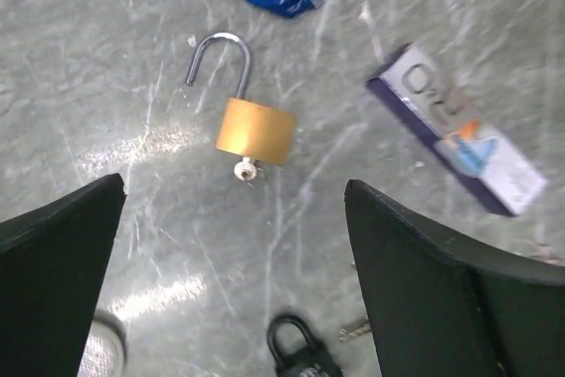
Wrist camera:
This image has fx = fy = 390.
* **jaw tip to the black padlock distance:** 0.282 m
